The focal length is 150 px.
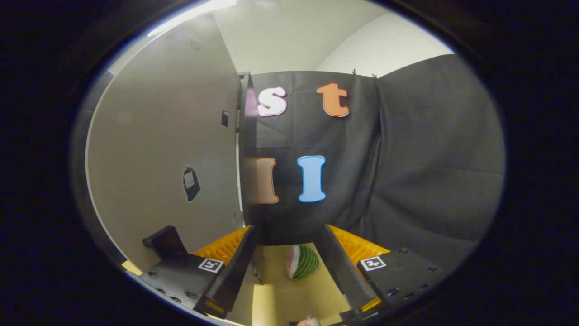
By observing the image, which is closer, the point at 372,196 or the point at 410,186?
the point at 410,186

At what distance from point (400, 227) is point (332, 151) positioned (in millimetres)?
615

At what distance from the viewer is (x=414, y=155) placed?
0.52 metres

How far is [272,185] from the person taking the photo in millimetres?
806

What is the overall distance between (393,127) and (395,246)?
73.8 cm

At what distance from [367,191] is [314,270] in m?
0.60

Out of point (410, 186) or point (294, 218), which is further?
point (294, 218)

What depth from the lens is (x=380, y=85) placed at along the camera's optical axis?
673mm

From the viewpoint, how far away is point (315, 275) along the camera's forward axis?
0.52m

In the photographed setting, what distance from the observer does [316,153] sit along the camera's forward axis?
0.80 metres

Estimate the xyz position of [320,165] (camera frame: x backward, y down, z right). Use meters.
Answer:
(-0.808, -0.019, 0.146)

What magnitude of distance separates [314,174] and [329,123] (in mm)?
338

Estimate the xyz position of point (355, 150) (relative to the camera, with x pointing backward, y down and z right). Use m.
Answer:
(-0.784, -0.119, 0.353)

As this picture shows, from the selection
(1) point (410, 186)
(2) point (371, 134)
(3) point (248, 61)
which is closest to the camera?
(1) point (410, 186)

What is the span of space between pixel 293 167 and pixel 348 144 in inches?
13.81

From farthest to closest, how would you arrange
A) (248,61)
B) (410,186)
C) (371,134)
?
(248,61), (371,134), (410,186)

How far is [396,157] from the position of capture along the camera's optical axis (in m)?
0.64

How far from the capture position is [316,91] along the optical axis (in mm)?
751

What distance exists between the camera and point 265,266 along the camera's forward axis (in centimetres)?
61.1

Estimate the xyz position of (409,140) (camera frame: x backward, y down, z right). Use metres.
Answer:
(-0.541, -0.159, 0.559)

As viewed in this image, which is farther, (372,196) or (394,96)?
(372,196)

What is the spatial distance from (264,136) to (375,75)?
882mm

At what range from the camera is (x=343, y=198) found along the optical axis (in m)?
0.82
